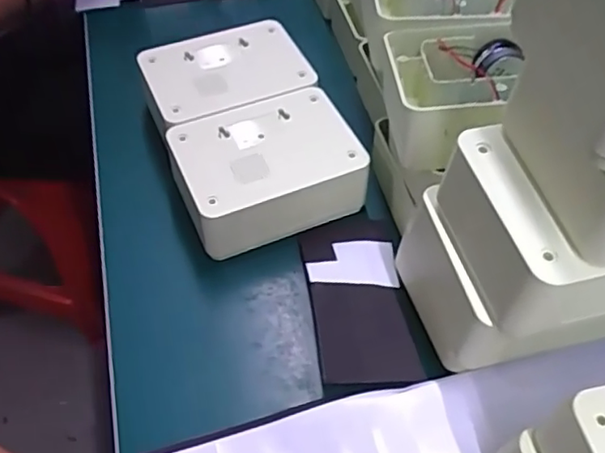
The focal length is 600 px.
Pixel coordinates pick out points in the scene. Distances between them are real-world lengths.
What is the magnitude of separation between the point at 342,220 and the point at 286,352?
12.8cm

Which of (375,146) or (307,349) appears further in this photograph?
(375,146)

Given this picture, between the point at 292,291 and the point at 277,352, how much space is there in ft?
0.171

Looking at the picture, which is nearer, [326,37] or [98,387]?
[326,37]

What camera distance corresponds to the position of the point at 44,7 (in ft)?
2.095

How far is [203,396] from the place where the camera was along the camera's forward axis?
0.407 metres

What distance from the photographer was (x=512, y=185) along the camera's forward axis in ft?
0.995

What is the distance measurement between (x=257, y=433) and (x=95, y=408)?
1.036 m

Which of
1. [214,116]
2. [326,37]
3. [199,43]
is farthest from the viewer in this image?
[326,37]

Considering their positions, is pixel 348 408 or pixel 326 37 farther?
pixel 326 37

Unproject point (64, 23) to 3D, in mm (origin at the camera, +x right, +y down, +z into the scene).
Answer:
(-263, -224, 660)

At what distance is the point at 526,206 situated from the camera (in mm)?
295

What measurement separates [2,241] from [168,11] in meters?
0.578

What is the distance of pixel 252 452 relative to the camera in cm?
38.0

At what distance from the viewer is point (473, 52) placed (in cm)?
43.9

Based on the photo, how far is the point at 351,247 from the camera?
466 mm

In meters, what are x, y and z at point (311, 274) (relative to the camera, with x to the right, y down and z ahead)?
(0.007, 0.036, 0.443)

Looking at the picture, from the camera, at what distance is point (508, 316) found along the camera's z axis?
0.991ft

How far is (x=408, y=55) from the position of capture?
1.419 ft

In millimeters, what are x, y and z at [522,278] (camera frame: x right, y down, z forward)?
(104, 25, 281)

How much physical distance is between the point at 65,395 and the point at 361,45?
1.084 m

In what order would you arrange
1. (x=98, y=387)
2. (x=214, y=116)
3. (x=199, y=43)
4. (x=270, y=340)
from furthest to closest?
(x=98, y=387), (x=199, y=43), (x=214, y=116), (x=270, y=340)

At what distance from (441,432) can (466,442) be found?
1.7 centimetres
